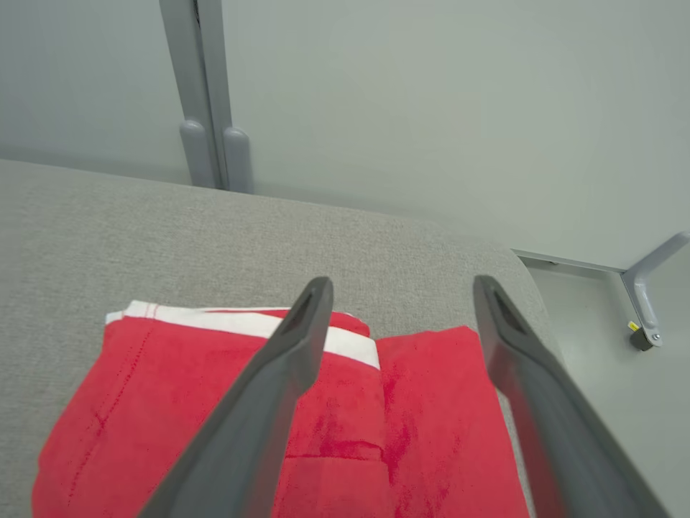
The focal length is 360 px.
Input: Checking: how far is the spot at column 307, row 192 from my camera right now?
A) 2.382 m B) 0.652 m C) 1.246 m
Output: B)
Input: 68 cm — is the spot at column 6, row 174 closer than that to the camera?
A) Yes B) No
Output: A)
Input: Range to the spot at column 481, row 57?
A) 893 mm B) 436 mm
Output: B)
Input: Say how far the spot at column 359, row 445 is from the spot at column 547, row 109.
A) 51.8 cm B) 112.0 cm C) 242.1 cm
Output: A)
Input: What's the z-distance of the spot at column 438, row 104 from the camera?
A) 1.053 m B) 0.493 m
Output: B)
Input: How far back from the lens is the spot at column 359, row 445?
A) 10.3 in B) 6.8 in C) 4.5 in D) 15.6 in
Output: B)
